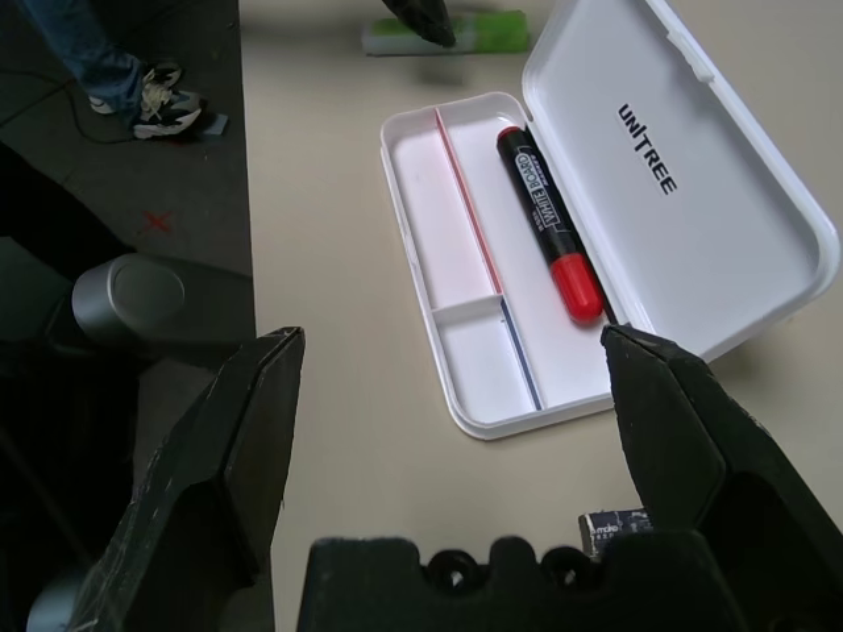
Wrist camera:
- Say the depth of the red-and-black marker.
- ~25.1 centimetres
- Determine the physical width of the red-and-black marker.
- ~1.9 centimetres
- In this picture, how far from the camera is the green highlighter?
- ~34.1 centimetres
